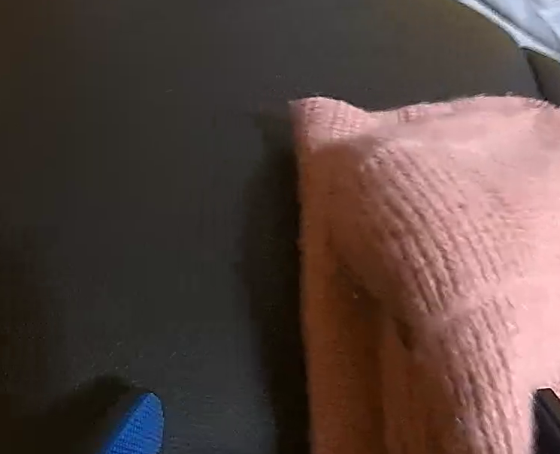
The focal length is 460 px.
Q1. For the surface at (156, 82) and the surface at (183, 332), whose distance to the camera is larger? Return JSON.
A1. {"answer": "surface at (156, 82)"}

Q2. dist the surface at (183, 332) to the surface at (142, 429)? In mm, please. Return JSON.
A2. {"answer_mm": 32}

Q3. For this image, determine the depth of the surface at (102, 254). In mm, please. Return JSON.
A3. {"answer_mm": 125}

